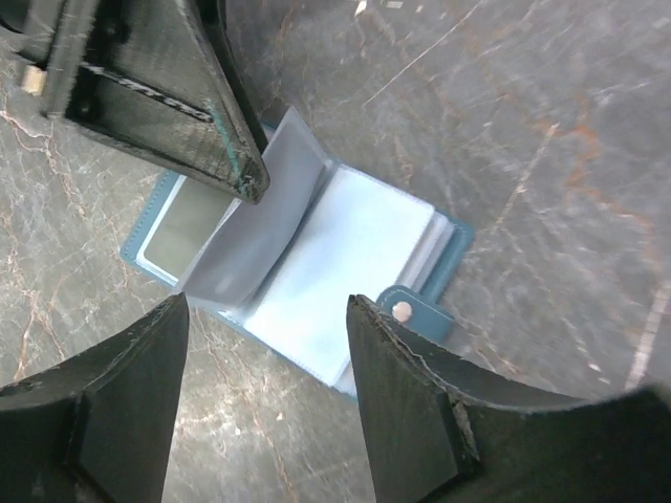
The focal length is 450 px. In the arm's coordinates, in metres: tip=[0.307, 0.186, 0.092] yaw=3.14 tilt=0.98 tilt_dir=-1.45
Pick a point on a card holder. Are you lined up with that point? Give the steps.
Card holder: pixel (268, 262)
Where the gripper would land if lowered vertically: (295, 300)
Offset right in the image ~ -0.012 m
Offset up in the image ~ 0.018 m
Image right, in the arm's axes = (cos(yaw), sin(yaw)) = (cos(3.14), sin(3.14)) = (-1.000, 0.002)
Image up, in the arm's axes = (-sin(yaw), cos(yaw)) = (-0.002, -1.000)
Move = offset right * image right + offset up * image up = -0.012 * (-1.000, 0.002) + 0.018 * (-0.002, -1.000) = (0.012, -0.018) m
Goal = tip + move = (0.307, 0.186) + (0.012, -0.018) = (0.319, 0.168) m
Distance to move = sqrt(0.012**2 + (-0.018)**2) = 0.022 m
Lined up (within 0.02 m)? 0.022 >= 0.02, so no
